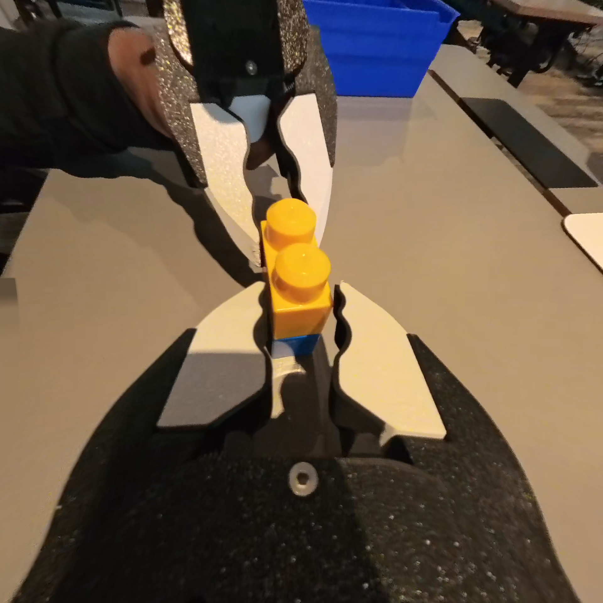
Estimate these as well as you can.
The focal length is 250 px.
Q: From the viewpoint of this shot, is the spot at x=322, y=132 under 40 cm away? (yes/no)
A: yes
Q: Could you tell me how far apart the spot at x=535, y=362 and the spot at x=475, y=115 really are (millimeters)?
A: 450
